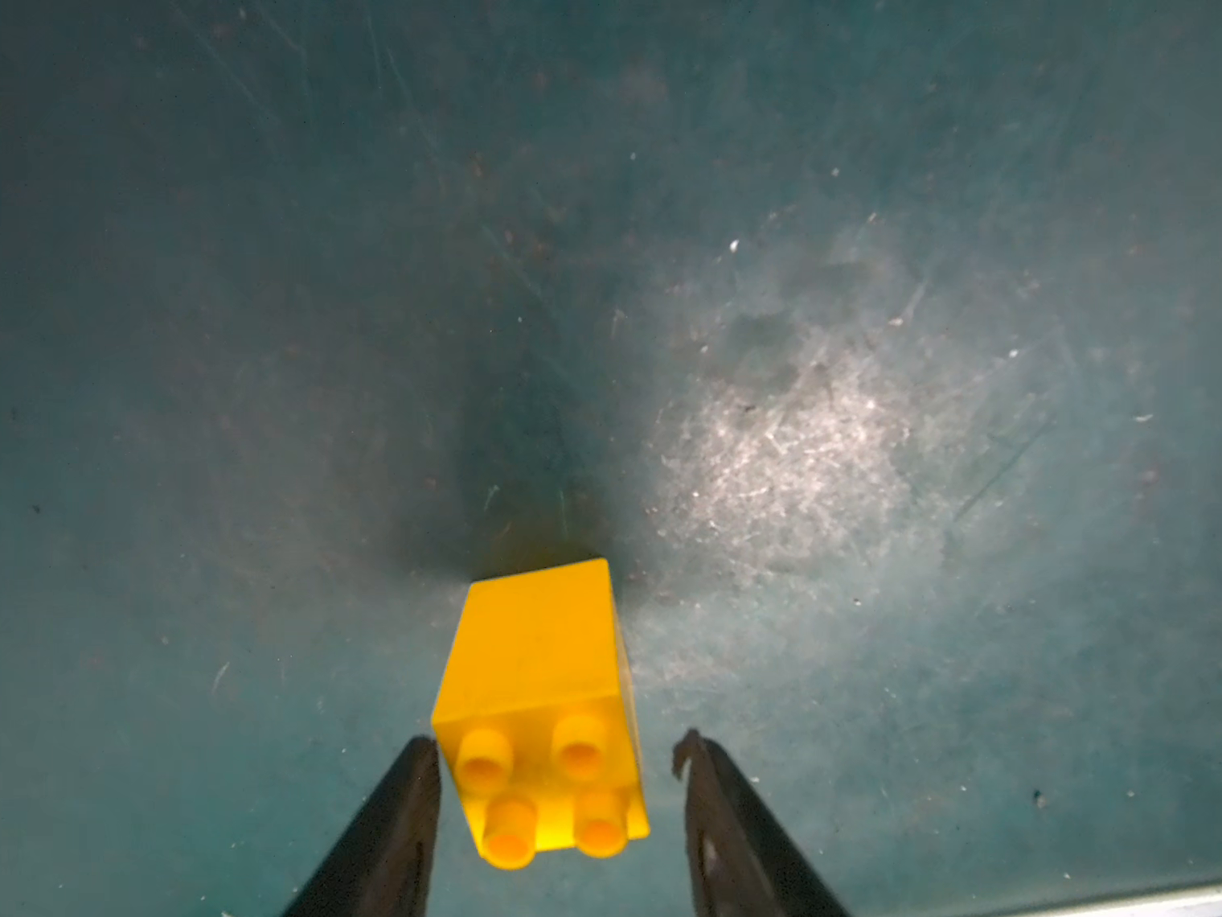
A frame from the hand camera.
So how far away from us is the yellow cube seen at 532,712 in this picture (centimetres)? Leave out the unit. 8
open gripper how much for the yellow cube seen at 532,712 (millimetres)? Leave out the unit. 31
